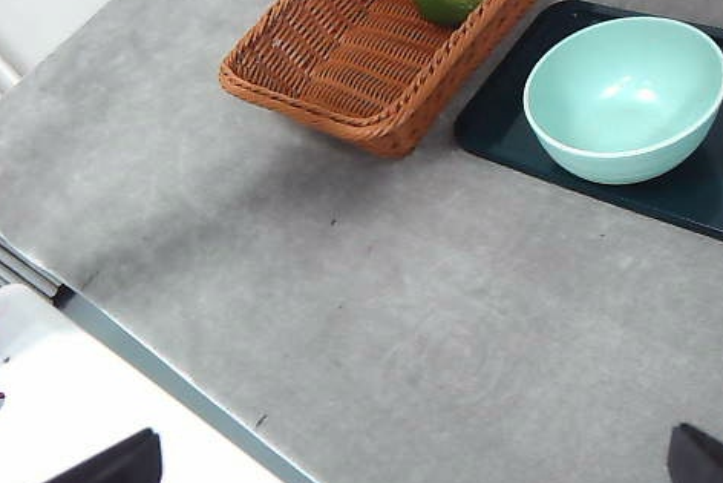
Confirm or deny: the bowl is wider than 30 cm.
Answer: no
